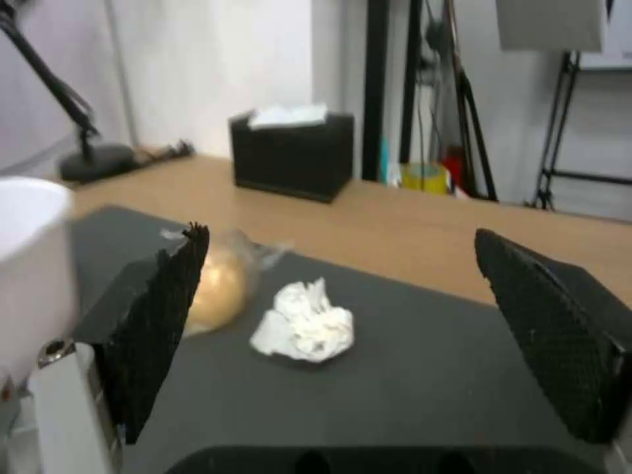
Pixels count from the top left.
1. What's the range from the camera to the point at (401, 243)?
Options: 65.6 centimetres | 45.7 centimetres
45.7 centimetres
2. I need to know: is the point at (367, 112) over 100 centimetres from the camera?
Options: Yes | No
No
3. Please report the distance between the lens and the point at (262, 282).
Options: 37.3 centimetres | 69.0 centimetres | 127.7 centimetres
37.3 centimetres
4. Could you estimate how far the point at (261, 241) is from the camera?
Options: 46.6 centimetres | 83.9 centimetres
46.6 centimetres
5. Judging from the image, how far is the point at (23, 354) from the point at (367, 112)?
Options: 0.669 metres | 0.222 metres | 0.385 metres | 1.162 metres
0.669 metres
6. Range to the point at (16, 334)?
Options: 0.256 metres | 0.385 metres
0.256 metres
